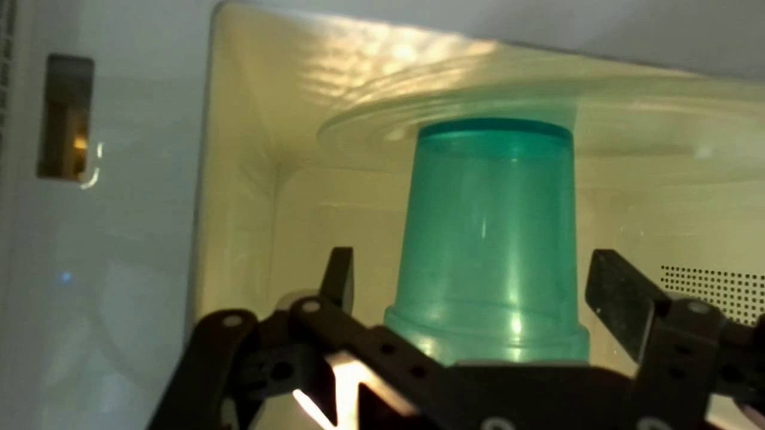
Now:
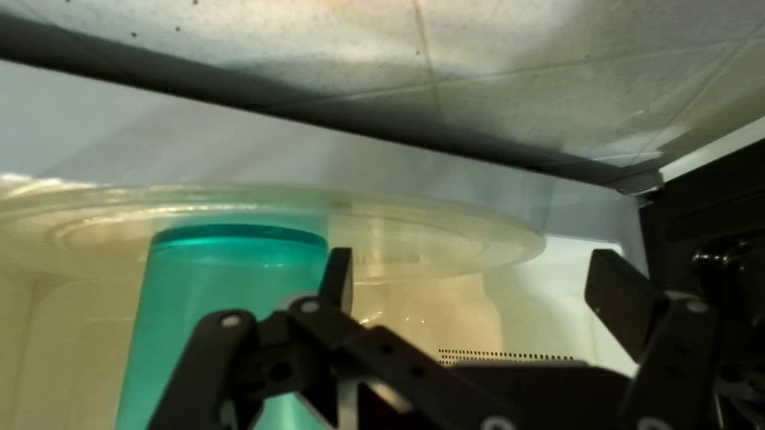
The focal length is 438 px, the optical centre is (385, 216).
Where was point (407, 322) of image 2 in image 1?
[621, 233]
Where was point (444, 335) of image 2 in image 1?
[669, 252]
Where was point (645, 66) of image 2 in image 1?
out of view
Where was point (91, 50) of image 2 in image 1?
out of view
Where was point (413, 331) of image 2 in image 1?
[628, 244]
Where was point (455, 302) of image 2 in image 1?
[697, 214]
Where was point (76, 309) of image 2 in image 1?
[308, 193]
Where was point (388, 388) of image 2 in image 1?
on the gripper
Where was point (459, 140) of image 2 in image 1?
out of view
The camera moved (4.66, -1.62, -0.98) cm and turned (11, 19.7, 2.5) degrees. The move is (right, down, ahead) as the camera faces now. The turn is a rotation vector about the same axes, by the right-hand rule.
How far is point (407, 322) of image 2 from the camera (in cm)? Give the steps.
In image 1: (621, 233)
Lens distortion: small
Without the rotation = (621, 233) rotated by (-11, -19.7, -2.5) degrees = (456, 307)
Parallax in x = 456 − 407 = 49 px
Pixels from centre = 456 − 385 = 71 px
Depth = (focal length × move right − pixels from centre × move ahead) ÷ parallax = (438 × 4.66 − 71 × (-0.98)) ÷ 49 = (2041.08 − (-69.58)) ÷ 49 = 2110.66 ÷ 49 = 43.1 cm
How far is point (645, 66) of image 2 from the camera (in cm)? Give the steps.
In image 1: out of view, so can't triangulate
Depth ≈ 16.1 cm
